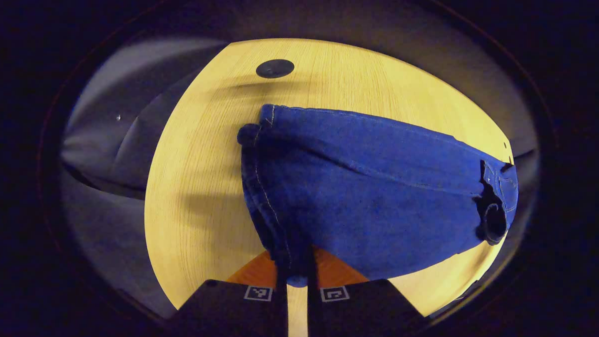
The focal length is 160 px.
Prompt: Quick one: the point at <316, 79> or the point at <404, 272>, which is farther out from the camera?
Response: The point at <316, 79> is deeper.

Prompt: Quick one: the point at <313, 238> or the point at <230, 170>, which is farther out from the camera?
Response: The point at <230, 170> is deeper.

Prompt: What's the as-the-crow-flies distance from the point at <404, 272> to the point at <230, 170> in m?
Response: 0.215 metres or so.

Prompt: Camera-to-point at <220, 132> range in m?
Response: Looks like 0.156 metres.

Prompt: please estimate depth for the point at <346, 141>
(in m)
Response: Looks like 0.144 metres.

